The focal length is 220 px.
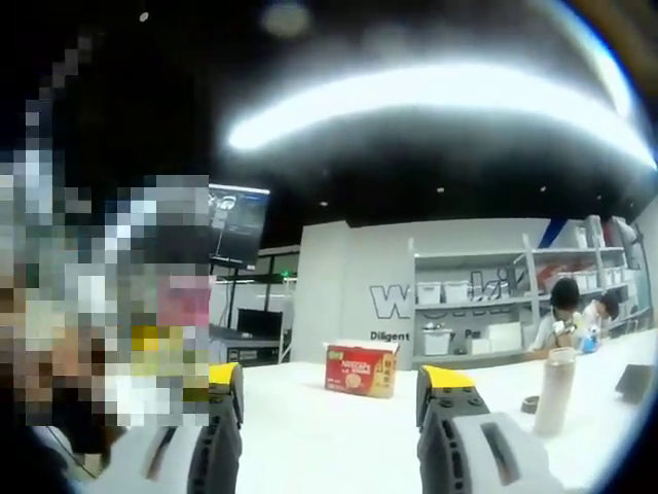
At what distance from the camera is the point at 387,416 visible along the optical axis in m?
0.441

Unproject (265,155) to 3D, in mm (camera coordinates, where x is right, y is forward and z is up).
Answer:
(-699, 2067, 1197)

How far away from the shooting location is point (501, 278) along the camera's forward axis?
7.401 feet

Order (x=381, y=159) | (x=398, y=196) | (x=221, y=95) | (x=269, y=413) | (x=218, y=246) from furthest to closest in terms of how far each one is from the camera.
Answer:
(x=398, y=196), (x=381, y=159), (x=221, y=95), (x=218, y=246), (x=269, y=413)

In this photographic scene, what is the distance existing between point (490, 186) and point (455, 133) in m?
0.976

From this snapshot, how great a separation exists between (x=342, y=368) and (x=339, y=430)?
320 mm

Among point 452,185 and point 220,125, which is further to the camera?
point 452,185

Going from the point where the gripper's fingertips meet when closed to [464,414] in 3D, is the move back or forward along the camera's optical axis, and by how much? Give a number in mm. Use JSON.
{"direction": "back", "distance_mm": 68}

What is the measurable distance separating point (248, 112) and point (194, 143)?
2.621 feet

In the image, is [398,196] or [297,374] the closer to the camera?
[297,374]

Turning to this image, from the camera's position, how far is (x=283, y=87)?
127.6cm

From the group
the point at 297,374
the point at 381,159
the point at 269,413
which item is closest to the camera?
the point at 269,413

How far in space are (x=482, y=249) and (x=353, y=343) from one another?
106.79 inches

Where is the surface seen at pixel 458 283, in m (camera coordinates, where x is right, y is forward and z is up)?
(1.374, 2.046, -0.186)

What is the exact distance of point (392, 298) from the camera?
279.8cm

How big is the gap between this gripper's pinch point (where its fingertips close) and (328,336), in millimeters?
2795

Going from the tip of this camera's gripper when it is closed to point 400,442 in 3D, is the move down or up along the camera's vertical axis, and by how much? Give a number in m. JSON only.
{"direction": "down", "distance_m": 0.279}

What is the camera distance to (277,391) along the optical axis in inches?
24.01

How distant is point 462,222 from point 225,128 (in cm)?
320.4

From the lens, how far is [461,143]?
1626 mm

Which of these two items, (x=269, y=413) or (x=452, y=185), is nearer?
(x=269, y=413)

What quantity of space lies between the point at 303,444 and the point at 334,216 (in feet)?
9.864

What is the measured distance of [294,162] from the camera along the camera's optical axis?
216.9cm

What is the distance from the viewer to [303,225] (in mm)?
3387

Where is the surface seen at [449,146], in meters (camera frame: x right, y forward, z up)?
(1.206, 1.704, 1.207)

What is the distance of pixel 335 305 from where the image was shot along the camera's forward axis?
287.9 cm

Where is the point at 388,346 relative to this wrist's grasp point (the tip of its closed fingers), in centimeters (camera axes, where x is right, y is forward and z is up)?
(18.2, 54.6, -21.2)
